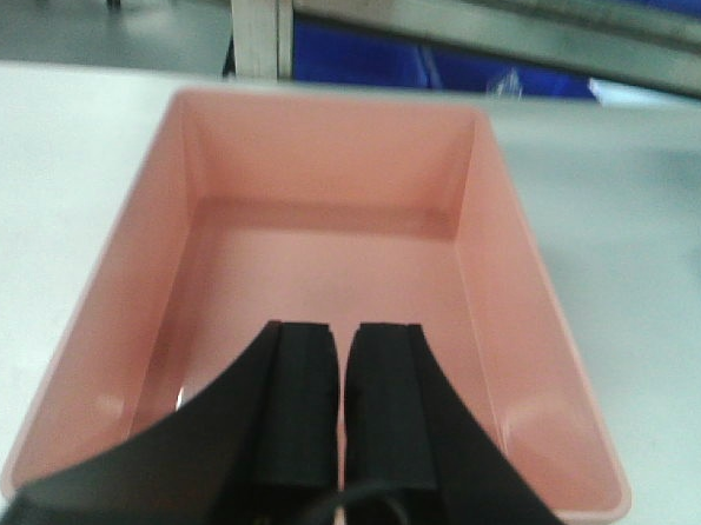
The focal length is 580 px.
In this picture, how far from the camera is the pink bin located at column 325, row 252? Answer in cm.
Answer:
45.7
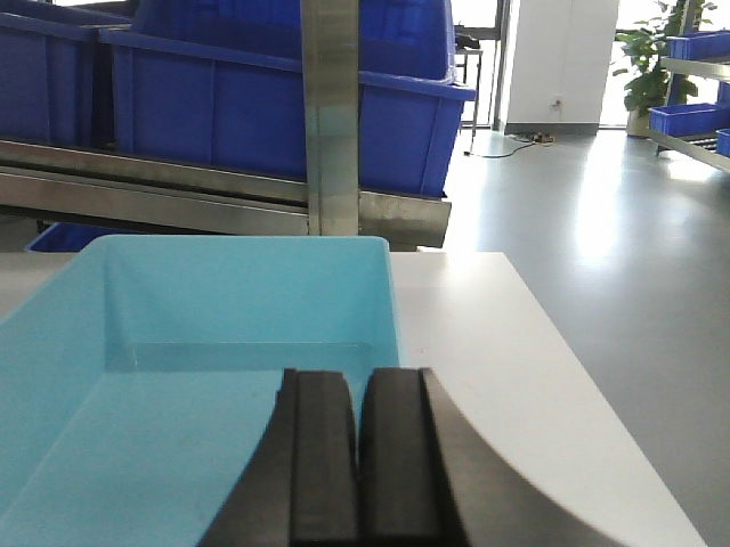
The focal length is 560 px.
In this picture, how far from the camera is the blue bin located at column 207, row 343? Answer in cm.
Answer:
52.0
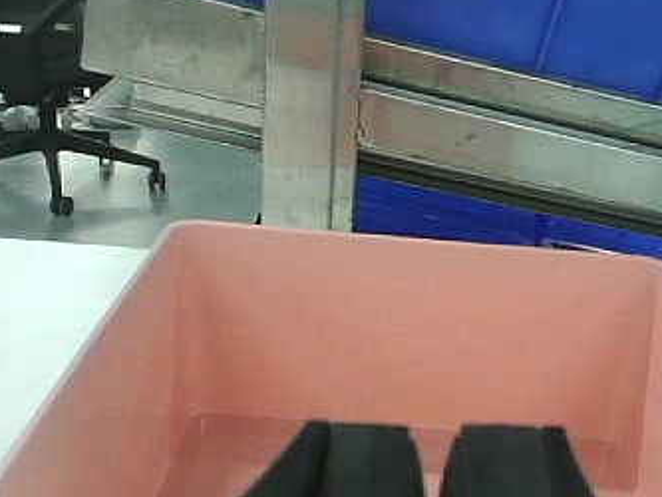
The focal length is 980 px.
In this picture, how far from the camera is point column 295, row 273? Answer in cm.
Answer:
46.4
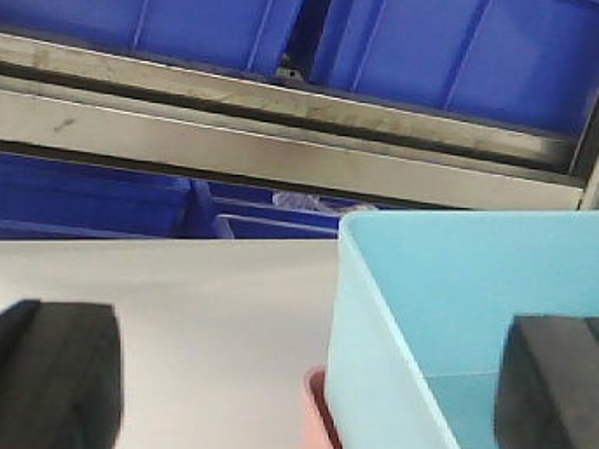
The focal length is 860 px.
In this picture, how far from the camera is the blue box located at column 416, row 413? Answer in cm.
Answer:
32.3
